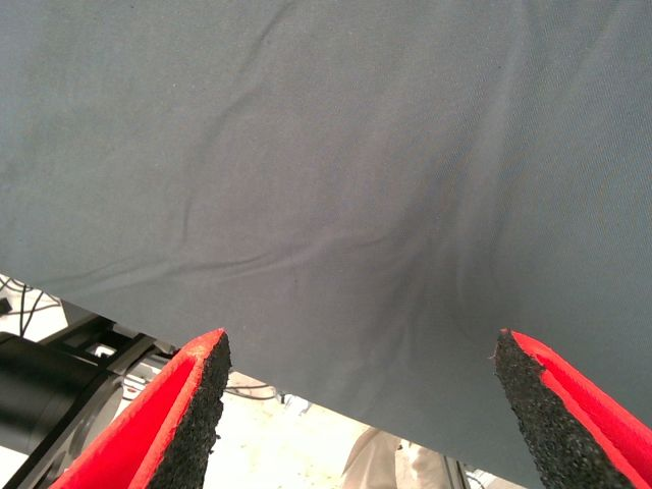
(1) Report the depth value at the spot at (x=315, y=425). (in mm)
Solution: 1515
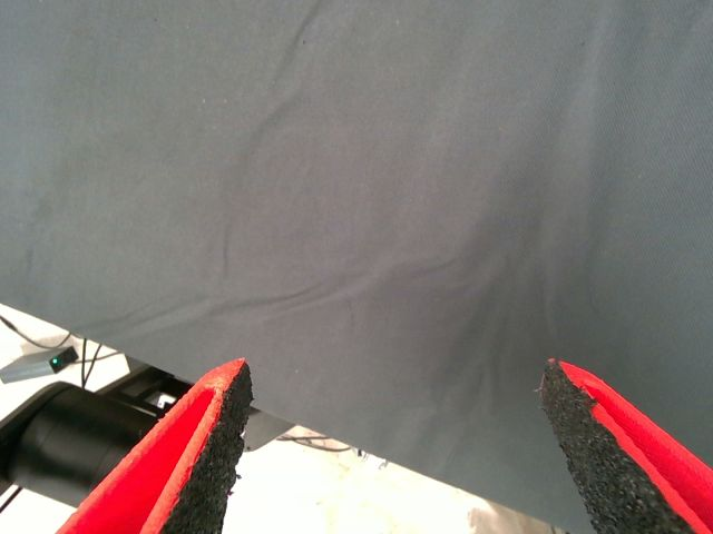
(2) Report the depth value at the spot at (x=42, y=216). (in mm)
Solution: 246
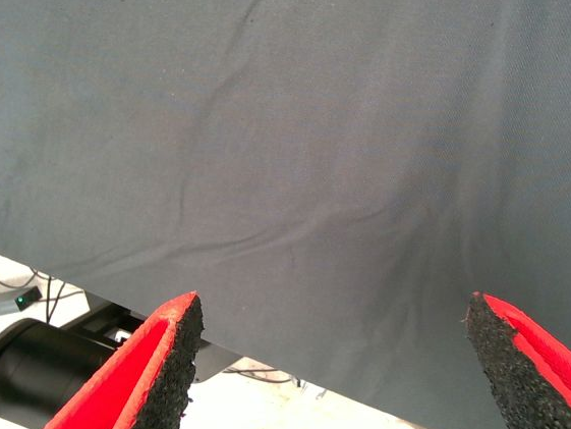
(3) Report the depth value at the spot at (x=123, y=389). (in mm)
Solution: 70
